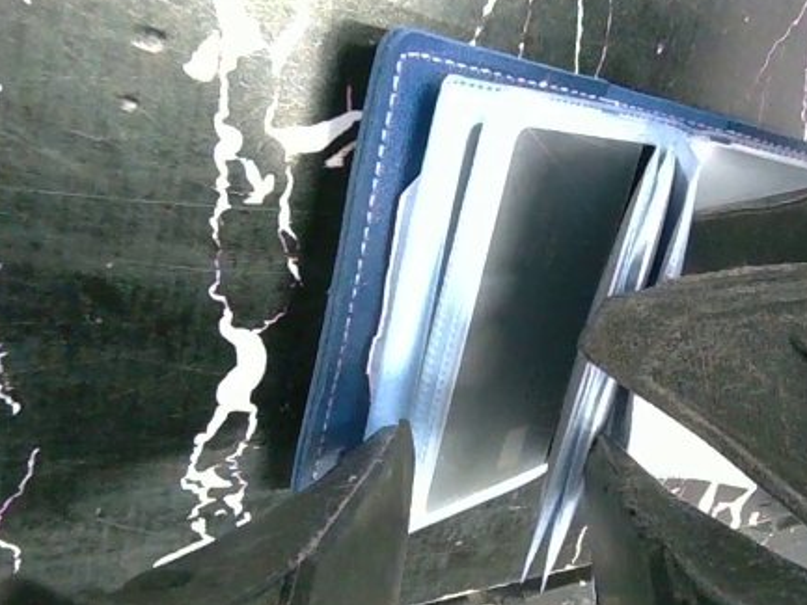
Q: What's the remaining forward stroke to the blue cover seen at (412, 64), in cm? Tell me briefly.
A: 4.0 centimeters or so.
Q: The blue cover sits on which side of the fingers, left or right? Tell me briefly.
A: Easy: left.
